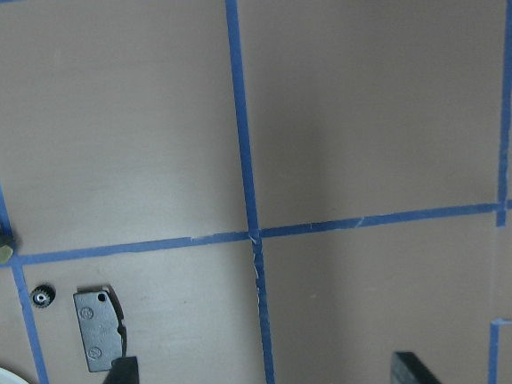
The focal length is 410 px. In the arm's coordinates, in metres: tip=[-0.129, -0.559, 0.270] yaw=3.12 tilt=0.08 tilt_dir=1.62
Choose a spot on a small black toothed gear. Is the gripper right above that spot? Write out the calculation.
Small black toothed gear: at (44, 294)
Spot straight below the gripper: (240, 224)
Gap right in the image ≈ -0.198 m
Gap up in the image ≈ -0.067 m
Image right, in the arm's axes = (cos(yaw), sin(yaw)) = (cos(3.12), sin(3.12)) = (-1.000, 0.022)
Image up, in the arm's axes = (-sin(yaw), cos(yaw)) = (-0.022, -1.000)
Move = gap right × image right + gap up × image up = -0.198 × (-1.000, 0.022) + (-0.067) × (-0.022, -1.000) = (0.199, 0.063) m
Goal = tip + move = (-0.129, -0.559) + (0.199, 0.063) = (0.070, -0.496) m
Distance to move = √(0.199² + 0.063²) = 0.209 m
Lined up (within 0.02 m)? 0.209 ≥ 0.02, so no
